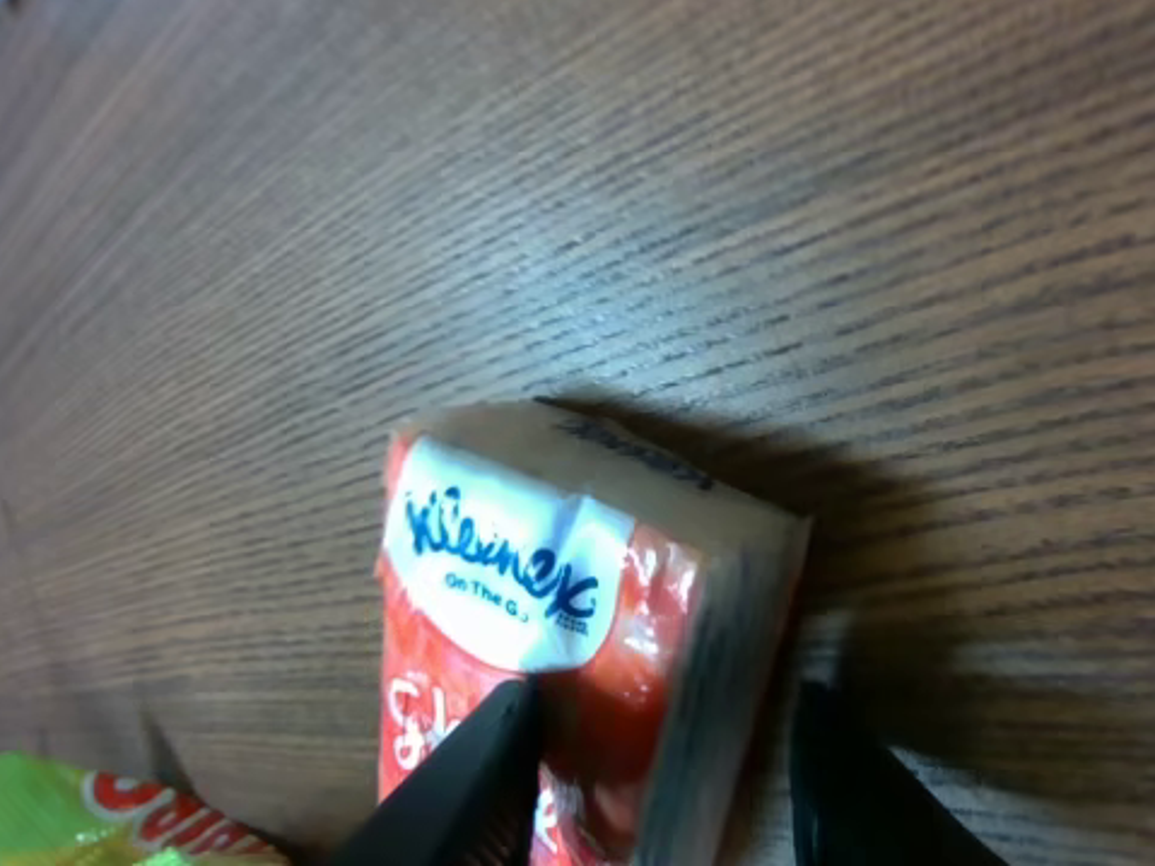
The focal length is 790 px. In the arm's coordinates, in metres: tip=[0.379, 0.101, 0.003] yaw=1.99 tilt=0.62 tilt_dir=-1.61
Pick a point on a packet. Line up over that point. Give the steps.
Packet: at (589, 572)
Spot straight below the gripper: (663, 717)
Offset right in the image ≈ -0.006 m
Offset up in the image ≈ 0.019 m
Image right, in the arm's axes = (cos(yaw), sin(yaw)) = (cos(1.99), sin(1.99)) = (-0.407, 0.913)
Image up, in the arm's axes = (-sin(yaw), cos(yaw)) = (-0.913, -0.407)
Move = offset right · image right + offset up · image up = -0.006 · (-0.407, 0.913) + 0.019 · (-0.913, -0.407) = (-0.015, -0.013) m
New position = tip + move = (0.379, 0.101) + (-0.015, -0.013) = (0.364, 0.088) m
Length of the move = √((-0.015)² + (-0.013)²) = 0.01985 m
Lined up to begin with (within 0.02 m)? 0.01985 < 0.02, so yes
